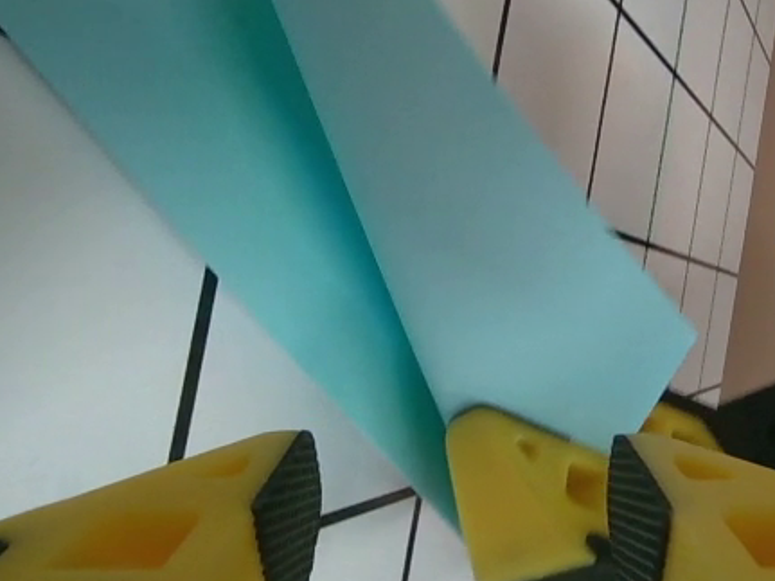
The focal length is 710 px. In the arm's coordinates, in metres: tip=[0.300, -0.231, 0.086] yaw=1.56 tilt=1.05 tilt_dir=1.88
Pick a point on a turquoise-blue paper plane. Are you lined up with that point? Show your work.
Turquoise-blue paper plane: at (290, 98)
Where the gripper would land if lowered vertically: (113, 349)
Error right in the picture ≈ 0.040 m
Error up in the picture ≈ 0.045 m
Picture right, in the arm's axes = (cos(yaw), sin(yaw)) = (cos(1.56), sin(1.56)) = (0.011, 1.000)
Picture up, in the arm's axes = (-sin(yaw), cos(yaw)) = (-1.000, 0.011)
Move = error right × picture right + error up × picture up = 0.040 × (0.011, 1.000) + 0.045 × (-1.000, 0.011) = (-0.045, 0.040) m
Target = tip + move = (0.300, -0.231) + (-0.045, 0.040) = (0.255, -0.191) m
Distance to move = √((-0.045)² + 0.040²) = 0.060 m
Lined up (within 0.02 m)? 0.060 ≥ 0.02, so no
